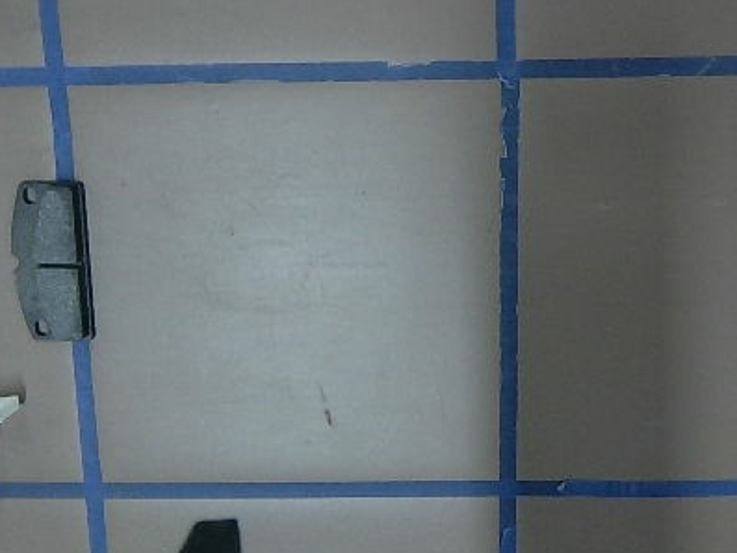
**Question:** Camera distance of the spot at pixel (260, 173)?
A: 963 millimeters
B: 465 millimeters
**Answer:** B: 465 millimeters

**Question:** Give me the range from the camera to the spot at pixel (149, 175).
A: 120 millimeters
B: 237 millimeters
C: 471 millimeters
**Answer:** C: 471 millimeters

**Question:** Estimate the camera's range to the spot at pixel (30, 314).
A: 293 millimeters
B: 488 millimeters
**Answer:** B: 488 millimeters

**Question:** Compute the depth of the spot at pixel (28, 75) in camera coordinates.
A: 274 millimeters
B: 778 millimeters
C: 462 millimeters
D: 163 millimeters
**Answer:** C: 462 millimeters

